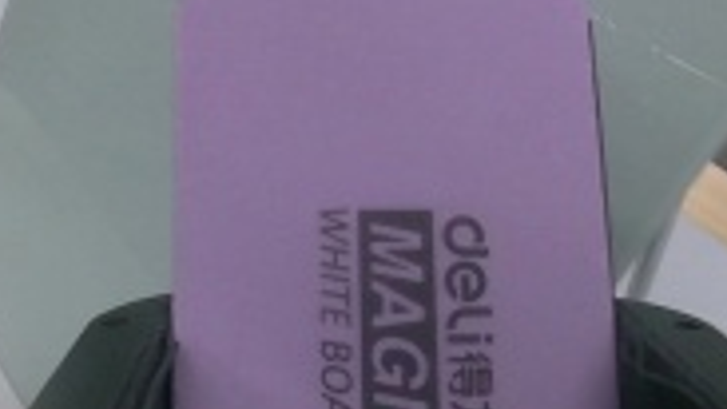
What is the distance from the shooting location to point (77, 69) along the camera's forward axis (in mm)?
249

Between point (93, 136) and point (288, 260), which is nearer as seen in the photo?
point (288, 260)

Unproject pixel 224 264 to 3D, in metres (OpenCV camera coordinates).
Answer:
(-0.015, 0.007, 0.092)

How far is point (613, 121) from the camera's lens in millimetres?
149

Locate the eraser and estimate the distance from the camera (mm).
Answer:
(395, 375), 90 mm

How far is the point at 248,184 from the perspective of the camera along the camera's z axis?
0.095 metres

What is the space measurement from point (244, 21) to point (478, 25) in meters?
0.026

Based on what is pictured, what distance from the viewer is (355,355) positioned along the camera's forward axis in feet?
0.297

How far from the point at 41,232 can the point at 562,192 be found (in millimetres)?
201

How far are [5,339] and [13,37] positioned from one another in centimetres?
9.6

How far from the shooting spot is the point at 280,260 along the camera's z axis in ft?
0.304

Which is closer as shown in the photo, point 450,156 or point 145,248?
point 450,156

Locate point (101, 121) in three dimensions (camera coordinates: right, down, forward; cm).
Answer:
(-7.3, -2.3, 24.0)

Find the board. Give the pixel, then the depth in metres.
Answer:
(427, 13), 0.100 metres

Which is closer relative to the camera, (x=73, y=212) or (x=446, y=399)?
(x=446, y=399)

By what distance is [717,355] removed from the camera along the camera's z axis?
8.6cm

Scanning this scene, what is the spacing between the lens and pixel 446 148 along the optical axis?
9.7 cm

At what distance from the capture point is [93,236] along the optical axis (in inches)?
9.45
